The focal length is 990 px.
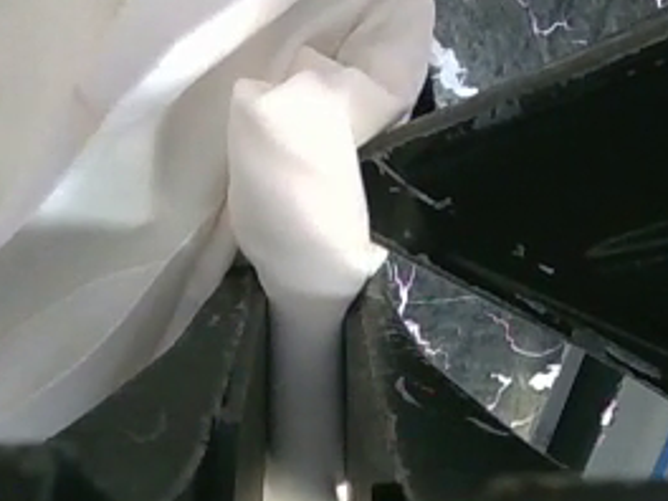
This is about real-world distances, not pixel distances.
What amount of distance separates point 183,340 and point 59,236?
25 mm

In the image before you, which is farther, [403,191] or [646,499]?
[403,191]

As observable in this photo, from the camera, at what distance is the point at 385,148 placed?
0.131 meters

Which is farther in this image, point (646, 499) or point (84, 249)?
point (84, 249)

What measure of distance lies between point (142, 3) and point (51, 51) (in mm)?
13

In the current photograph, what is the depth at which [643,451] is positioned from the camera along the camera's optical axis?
326 mm

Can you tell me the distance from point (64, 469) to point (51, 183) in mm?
89

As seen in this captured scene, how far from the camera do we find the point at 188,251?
0.141m

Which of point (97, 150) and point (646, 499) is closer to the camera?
point (646, 499)

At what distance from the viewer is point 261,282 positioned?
0.429ft

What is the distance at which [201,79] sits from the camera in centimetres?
13.2

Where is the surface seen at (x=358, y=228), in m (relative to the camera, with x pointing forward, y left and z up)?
(0.127, -0.003, 0.003)

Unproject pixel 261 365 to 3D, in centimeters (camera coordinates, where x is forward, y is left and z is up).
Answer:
(11.9, 0.9, -1.3)

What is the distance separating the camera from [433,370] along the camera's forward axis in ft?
0.344

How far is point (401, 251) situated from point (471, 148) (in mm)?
20

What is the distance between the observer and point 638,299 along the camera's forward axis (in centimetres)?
12.1

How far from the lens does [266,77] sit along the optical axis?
0.455 feet

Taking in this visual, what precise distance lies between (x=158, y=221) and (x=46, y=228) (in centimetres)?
1.8

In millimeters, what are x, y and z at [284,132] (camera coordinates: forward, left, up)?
(123, 6, 15)

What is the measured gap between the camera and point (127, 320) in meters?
0.137
